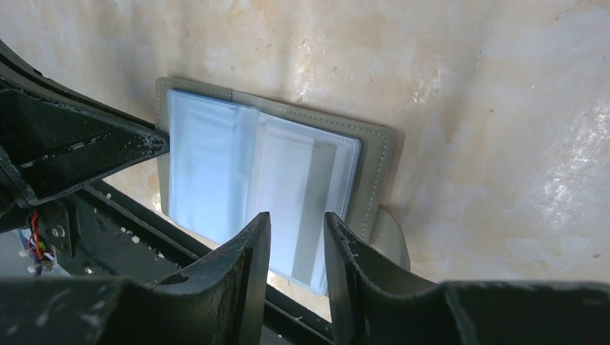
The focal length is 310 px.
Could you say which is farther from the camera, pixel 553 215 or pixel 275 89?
pixel 275 89

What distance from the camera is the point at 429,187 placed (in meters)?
0.15

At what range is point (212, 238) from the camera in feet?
0.69

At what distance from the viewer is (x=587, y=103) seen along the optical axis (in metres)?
0.11

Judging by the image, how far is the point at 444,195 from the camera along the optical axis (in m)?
0.14

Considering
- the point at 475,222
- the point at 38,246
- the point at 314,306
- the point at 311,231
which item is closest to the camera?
the point at 475,222

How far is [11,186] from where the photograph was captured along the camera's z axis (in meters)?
0.17

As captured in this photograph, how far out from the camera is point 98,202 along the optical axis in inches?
12.41

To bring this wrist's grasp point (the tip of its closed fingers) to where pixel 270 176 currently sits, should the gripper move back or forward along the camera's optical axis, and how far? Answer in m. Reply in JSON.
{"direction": "forward", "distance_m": 0.026}

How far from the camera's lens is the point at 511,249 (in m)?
0.14

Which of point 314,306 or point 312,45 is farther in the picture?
point 314,306

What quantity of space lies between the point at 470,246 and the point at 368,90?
0.09m

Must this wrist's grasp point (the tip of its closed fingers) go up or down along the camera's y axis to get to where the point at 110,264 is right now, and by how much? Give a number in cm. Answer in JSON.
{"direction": "down", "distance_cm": 7.2}

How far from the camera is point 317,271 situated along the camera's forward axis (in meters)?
0.17

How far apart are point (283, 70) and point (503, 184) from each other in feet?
0.39

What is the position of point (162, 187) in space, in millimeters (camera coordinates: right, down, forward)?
(-113, 11, 245)

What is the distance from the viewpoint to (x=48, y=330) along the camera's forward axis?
30 mm

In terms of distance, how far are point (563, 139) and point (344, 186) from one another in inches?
3.55

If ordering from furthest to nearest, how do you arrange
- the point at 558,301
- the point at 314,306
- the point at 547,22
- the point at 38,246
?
the point at 38,246 → the point at 314,306 → the point at 547,22 → the point at 558,301

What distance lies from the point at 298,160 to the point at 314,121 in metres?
0.02

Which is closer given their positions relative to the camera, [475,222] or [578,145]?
[578,145]

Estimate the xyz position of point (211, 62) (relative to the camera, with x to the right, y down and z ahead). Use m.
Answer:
(-0.057, -0.069, 0.191)

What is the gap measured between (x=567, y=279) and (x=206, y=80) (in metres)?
0.21

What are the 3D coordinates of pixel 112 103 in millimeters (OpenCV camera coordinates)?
(-157, -58, 251)

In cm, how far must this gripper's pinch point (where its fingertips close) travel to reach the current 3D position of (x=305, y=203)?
2.1

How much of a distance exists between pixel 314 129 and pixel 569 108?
0.10m

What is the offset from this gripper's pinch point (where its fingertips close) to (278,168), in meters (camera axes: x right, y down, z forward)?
(-0.011, -0.024, 0.023)
